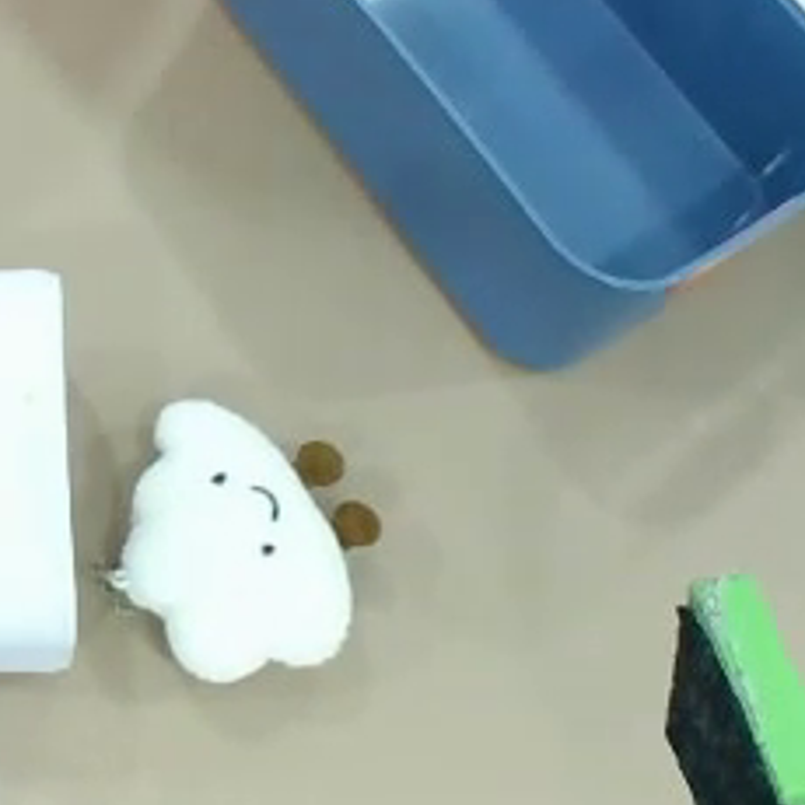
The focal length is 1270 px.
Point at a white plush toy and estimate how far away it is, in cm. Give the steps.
Position in the image: (232, 554)
Endpoints: (151, 466), (320, 662)
Size in the image = √((320 − 151)² + (662 − 466)²) = 259 px
Physical size ≈ 9.3 cm
Depth = focal length × physical size / size in the image = 1270 × 9.3 / 259 = 45.6 cm
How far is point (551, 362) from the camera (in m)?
0.530
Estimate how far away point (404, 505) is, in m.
0.504
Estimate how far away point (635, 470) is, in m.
0.536
